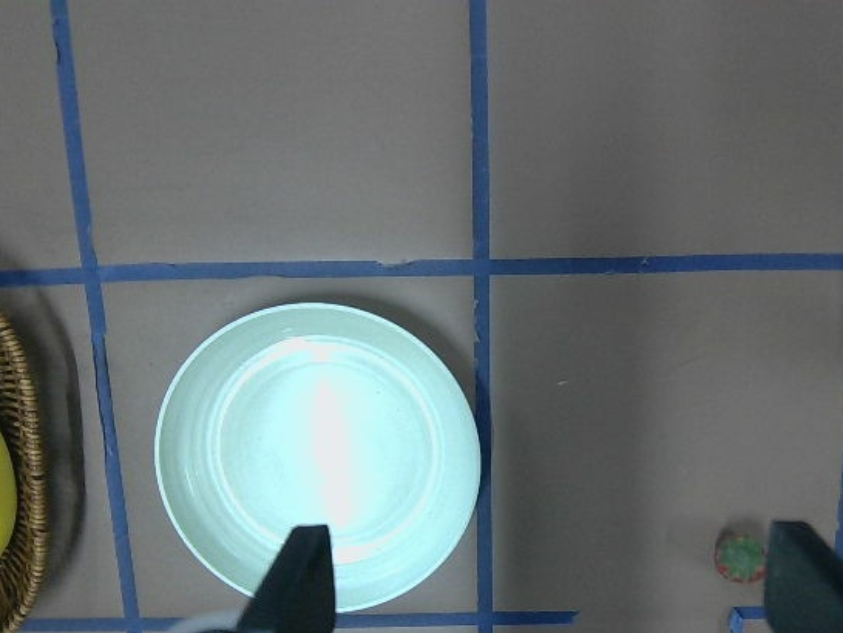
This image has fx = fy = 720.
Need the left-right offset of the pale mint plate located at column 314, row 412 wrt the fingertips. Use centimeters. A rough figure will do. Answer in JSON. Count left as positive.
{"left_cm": 13}
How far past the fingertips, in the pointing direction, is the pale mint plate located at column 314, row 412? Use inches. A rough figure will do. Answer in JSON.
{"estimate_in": 11}
